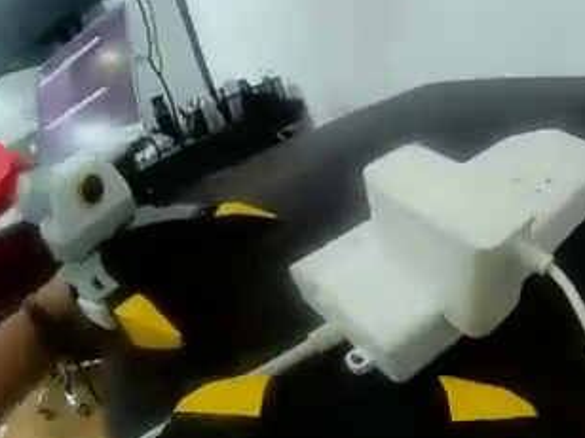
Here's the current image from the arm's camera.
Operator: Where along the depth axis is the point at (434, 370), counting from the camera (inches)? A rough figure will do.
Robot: 6 inches
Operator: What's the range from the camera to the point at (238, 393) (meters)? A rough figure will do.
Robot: 0.10 meters
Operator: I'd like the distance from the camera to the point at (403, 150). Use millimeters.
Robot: 146 millimeters
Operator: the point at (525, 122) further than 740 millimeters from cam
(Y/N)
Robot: N
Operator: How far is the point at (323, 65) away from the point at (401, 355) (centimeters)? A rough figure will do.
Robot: 112 centimeters
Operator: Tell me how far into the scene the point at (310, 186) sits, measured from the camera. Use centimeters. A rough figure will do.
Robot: 43 centimeters
